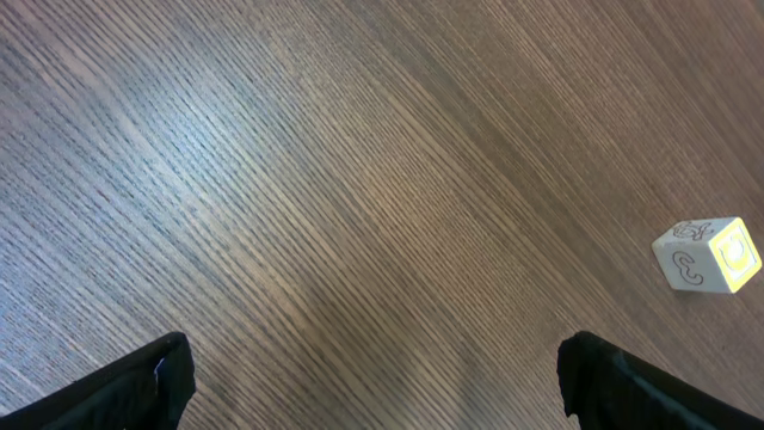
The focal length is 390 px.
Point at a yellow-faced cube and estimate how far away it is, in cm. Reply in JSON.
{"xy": [707, 253], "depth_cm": 19.5}
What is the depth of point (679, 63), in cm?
25.3
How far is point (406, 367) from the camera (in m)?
0.169
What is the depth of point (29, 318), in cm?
13.0
